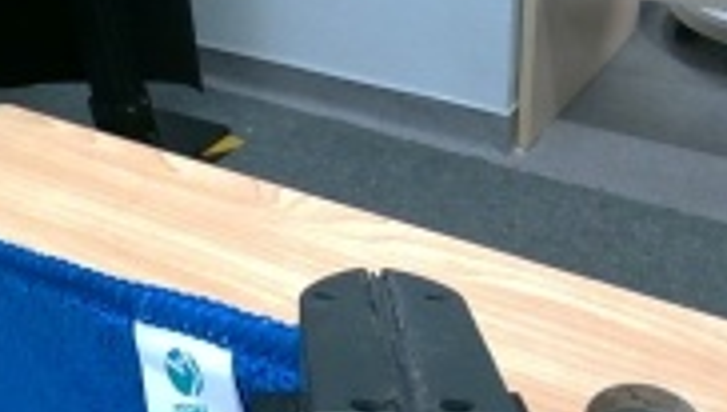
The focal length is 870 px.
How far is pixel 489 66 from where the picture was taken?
163.5 centimetres

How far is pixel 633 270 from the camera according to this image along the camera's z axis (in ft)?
4.490

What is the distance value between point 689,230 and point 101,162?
1.103 meters

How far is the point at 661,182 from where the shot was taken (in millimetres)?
1569

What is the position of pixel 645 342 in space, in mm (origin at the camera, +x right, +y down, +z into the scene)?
(135, 66, 424)

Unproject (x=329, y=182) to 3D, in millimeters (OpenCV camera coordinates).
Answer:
(-66, -42, 1640)

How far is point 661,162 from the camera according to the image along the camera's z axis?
162.6 centimetres

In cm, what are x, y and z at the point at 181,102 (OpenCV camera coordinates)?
(-41.5, -23.3, 197.8)

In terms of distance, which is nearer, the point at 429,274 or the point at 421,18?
the point at 429,274

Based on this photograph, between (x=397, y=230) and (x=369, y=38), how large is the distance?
130.0cm

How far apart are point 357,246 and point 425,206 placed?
1.056 m

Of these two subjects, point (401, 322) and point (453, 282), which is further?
point (453, 282)

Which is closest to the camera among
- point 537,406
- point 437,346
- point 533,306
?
point 437,346

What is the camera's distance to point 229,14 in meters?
1.953

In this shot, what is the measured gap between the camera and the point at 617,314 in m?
0.443

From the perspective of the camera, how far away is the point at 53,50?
6.035 feet

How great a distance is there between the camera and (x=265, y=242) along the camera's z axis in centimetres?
51.0

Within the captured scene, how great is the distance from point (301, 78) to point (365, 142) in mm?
249

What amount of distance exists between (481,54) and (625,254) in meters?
0.465

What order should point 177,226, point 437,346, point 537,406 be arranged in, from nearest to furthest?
point 437,346, point 537,406, point 177,226

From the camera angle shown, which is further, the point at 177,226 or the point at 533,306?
the point at 177,226

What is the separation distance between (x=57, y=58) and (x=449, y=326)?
191.2 centimetres

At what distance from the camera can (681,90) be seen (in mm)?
1827
